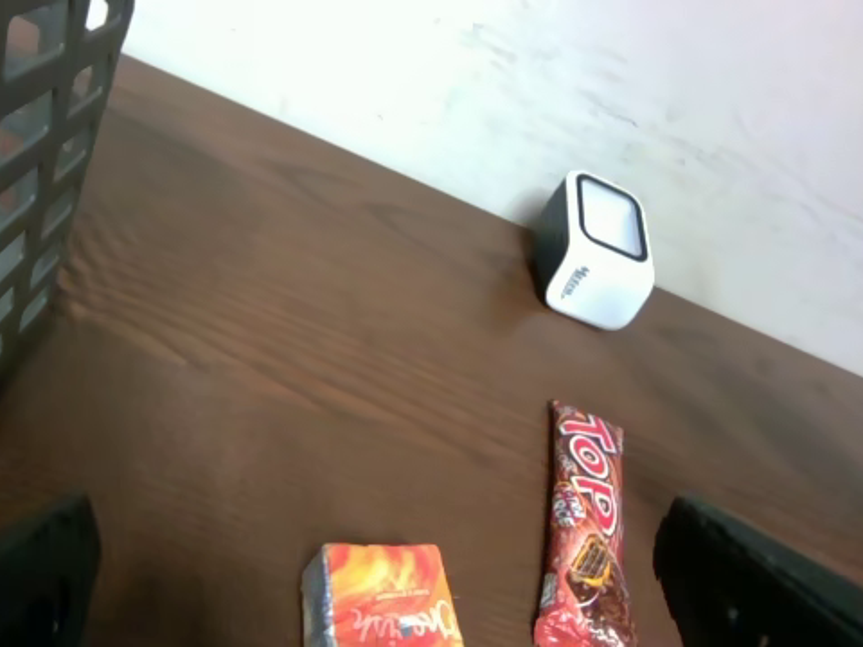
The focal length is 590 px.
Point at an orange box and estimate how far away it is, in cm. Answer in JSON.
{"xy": [374, 586], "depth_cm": 21.6}
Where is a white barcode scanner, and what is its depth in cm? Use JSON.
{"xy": [594, 252], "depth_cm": 47.2}
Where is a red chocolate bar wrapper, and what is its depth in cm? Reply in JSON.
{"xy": [587, 617], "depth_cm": 26.6}
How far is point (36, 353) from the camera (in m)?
0.261
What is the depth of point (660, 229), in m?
0.610
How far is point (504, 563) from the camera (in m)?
0.286
